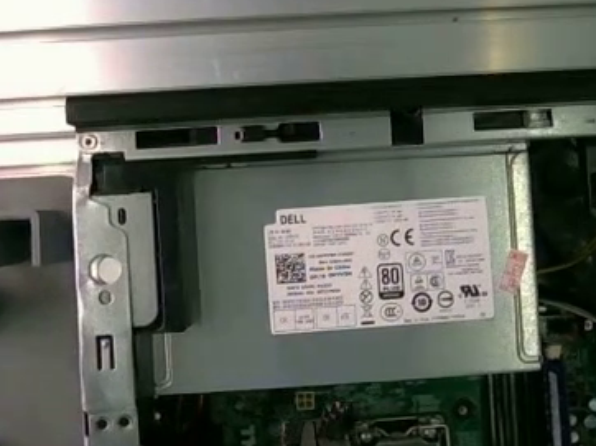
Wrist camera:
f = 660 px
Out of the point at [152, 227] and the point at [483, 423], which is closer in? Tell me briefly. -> Closer: the point at [152, 227]
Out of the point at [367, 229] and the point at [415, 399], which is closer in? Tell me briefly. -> Closer: the point at [367, 229]
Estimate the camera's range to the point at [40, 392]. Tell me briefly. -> Roughly 14.5 inches from the viewpoint.
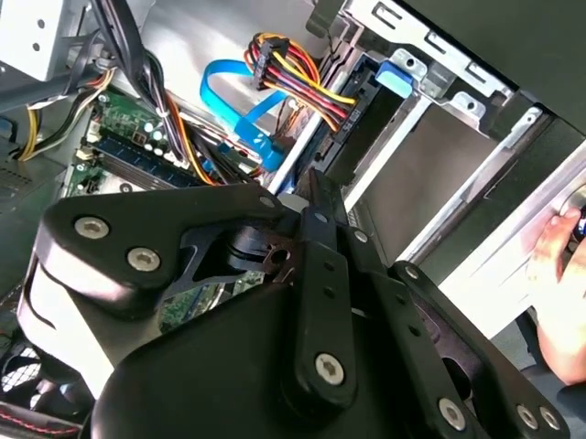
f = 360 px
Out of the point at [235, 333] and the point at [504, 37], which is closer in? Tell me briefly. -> Closer: the point at [235, 333]
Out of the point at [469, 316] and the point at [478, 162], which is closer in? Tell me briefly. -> Closer: the point at [478, 162]
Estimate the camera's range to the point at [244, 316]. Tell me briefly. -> Roughly 3.1 inches from the viewpoint.
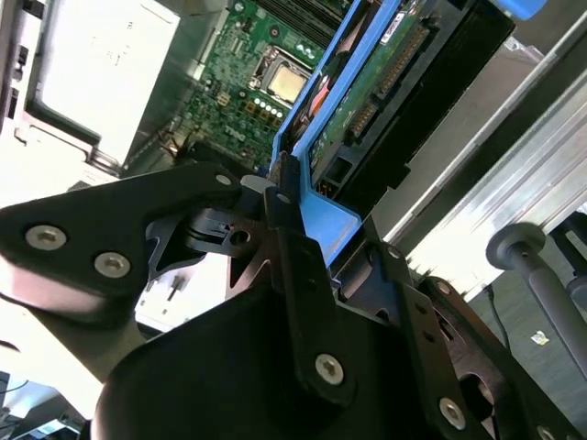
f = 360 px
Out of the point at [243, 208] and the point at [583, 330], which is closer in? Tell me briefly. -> Closer: the point at [243, 208]
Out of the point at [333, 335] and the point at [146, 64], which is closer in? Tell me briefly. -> Closer: the point at [333, 335]
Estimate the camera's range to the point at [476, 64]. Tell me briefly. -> Roughly 4.5 inches from the viewpoint.
